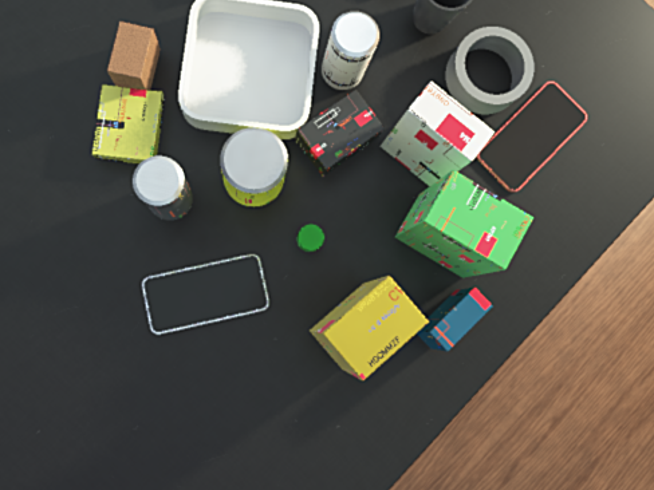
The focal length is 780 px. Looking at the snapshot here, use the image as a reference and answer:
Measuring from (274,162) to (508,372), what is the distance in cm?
111.9

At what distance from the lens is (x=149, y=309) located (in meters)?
0.92

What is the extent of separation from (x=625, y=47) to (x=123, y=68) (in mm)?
645

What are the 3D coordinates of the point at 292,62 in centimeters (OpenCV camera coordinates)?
(-4.3, -23.1, 97.1)

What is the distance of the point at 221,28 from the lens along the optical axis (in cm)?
96.6

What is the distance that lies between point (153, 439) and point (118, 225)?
255mm

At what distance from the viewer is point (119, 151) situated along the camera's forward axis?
3.000 ft

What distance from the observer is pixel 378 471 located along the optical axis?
0.94 metres

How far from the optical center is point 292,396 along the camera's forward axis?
936 millimetres

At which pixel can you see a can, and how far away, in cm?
(253, 166), 84.6 cm

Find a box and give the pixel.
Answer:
(369, 327)

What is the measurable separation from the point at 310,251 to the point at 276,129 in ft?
0.50

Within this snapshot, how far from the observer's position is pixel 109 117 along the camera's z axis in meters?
0.92

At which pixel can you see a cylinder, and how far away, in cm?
(310, 237), 93.0 cm

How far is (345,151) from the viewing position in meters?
0.92

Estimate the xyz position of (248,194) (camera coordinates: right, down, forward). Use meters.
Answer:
(-0.087, -0.056, 0.859)

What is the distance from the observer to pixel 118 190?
36.92 inches
